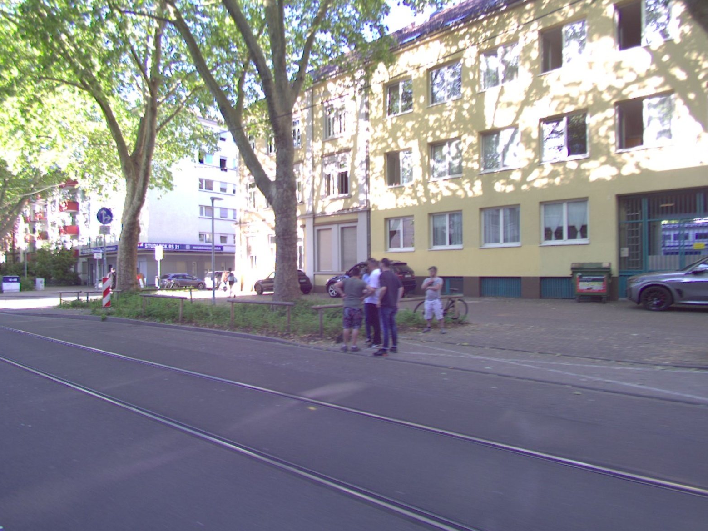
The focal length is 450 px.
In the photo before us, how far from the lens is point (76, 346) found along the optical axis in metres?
9.38

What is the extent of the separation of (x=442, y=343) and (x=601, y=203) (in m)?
11.9

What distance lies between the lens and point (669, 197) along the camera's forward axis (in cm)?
1971

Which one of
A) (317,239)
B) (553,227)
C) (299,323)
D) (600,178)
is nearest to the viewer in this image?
(299,323)

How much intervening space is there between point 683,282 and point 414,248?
11275mm

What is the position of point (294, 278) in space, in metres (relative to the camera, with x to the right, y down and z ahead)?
(-1.85, 0.39, 13.91)

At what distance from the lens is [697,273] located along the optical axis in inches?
551

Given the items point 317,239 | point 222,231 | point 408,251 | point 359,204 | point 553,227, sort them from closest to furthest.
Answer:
point 553,227
point 408,251
point 359,204
point 317,239
point 222,231

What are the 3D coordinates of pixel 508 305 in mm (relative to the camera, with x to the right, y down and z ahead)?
(5743, 1448, 17547)

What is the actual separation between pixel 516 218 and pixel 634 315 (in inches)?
308

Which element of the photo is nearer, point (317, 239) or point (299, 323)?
point (299, 323)

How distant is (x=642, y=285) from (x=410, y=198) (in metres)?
11.2

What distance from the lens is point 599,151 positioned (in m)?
18.2

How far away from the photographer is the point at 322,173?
27.4 m

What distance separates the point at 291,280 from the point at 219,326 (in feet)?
8.47

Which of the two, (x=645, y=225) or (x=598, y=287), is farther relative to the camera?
(x=645, y=225)

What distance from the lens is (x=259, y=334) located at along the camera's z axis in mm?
11053

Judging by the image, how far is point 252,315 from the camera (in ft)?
41.7

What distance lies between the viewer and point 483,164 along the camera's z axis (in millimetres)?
21319

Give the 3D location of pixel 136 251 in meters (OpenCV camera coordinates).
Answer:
(-10.59, -0.64, 21.26)

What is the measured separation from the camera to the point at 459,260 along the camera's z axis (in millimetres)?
21688

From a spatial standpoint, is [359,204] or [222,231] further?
[222,231]

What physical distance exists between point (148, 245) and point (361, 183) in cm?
2427
